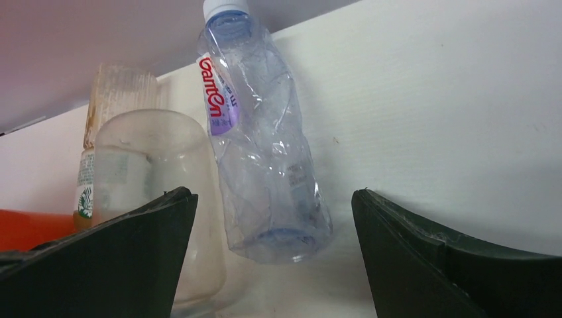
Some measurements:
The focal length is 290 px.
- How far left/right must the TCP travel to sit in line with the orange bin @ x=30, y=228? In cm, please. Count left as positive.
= 19.2
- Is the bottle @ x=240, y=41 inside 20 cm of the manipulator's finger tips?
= Yes
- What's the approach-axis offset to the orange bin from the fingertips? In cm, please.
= 1.9
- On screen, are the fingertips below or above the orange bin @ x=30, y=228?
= Above
